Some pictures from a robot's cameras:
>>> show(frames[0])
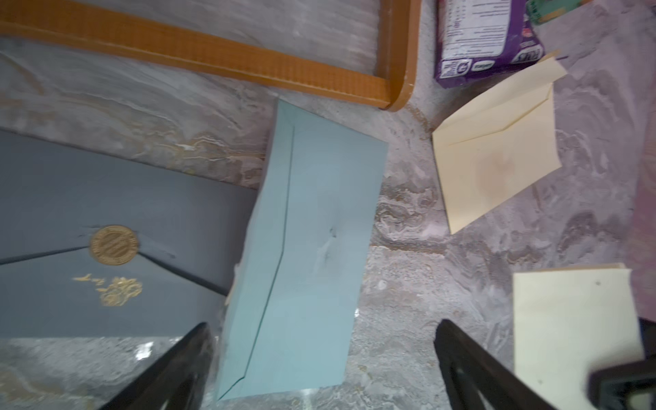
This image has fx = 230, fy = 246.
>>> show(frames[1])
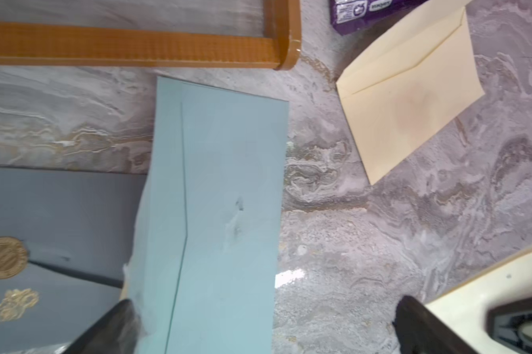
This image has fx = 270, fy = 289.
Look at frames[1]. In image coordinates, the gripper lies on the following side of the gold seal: right.
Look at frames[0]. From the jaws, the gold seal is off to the left as seen in the photo.
